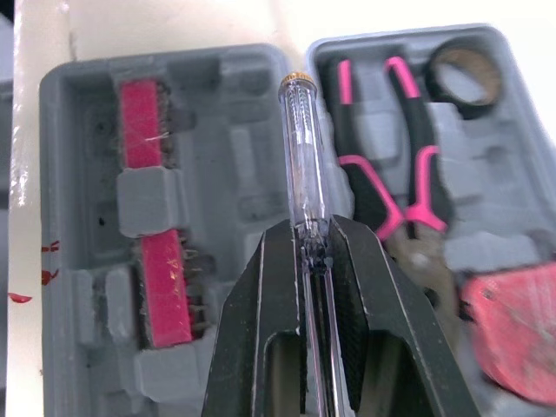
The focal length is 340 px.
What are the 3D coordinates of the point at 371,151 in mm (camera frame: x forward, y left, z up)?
(166, -45, 27)

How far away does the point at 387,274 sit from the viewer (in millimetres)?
67

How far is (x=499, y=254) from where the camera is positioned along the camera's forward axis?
16.3 centimetres

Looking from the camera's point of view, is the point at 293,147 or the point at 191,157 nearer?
the point at 293,147

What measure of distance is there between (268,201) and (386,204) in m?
0.06

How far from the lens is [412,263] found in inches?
6.07

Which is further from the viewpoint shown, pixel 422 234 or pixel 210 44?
pixel 210 44

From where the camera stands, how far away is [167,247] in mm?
149

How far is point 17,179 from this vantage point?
0.536 ft

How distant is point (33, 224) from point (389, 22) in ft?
0.72

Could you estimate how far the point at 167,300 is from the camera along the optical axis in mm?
144

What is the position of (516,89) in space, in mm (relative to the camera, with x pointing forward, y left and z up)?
(180, -127, 63)

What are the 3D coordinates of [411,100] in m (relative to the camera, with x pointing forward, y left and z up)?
(0.171, -0.066, 0.054)

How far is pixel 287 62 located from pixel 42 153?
0.12m

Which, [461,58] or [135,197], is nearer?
[135,197]

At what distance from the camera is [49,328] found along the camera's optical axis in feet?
0.44

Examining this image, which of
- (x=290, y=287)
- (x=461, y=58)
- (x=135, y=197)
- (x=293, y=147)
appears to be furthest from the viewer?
(x=461, y=58)

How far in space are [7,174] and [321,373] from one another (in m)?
0.18

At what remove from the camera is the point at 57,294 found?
13.8 cm

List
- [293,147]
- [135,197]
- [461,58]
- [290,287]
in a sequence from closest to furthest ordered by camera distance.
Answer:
1. [290,287]
2. [293,147]
3. [135,197]
4. [461,58]

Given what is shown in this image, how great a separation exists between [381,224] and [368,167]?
2.8 centimetres

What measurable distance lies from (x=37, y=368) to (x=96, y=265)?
5.1 centimetres

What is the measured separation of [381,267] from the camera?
6.9 centimetres
